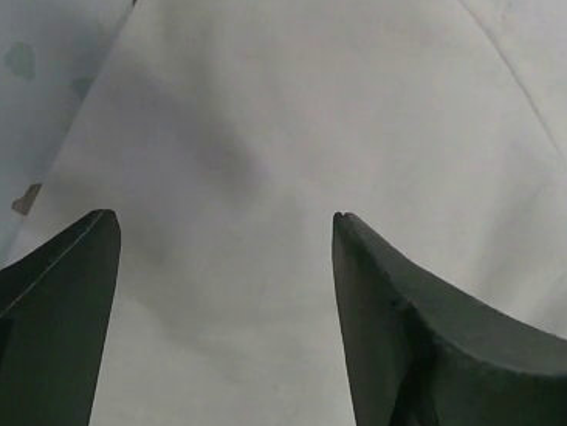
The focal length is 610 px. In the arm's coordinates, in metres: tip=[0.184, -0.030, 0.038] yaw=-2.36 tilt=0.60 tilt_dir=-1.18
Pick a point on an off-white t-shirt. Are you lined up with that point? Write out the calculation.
Off-white t-shirt: pixel (448, 14)
Where the gripper would land if lowered straight down: (199, 179)
Gap right in the image ≈ 0.078 m
Gap up in the image ≈ 0.046 m
Image right, in the arm's axes = (cos(yaw), sin(yaw)) = (cos(-2.36), sin(-2.36)) = (-0.710, -0.704)
Image up, in the arm's axes = (-sin(yaw), cos(yaw)) = (0.704, -0.710)
Move = gap right * image right + gap up * image up = 0.078 * (-0.710, -0.704) + 0.046 * (0.704, -0.710) = (-0.023, -0.088) m
Goal = tip + move = (0.184, -0.030) + (-0.023, -0.088) = (0.161, -0.118) m
Length of the move = sqrt((-0.023)^2 + (-0.088)^2) = 0.091 m
Lined up (within 0.02 m)? 0.091 >= 0.02, so no
